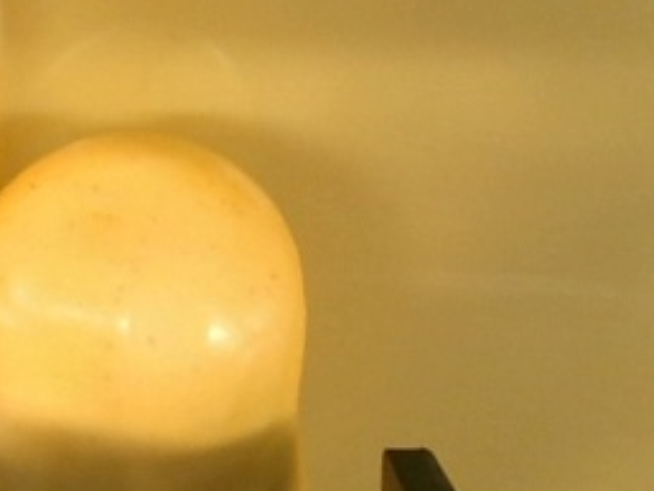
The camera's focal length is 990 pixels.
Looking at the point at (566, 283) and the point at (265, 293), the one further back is the point at (566, 283).
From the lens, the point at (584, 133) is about 0.185 m away.
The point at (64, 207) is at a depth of 0.139 m.
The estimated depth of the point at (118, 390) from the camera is 0.139 m.
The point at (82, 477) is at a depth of 0.146 m.
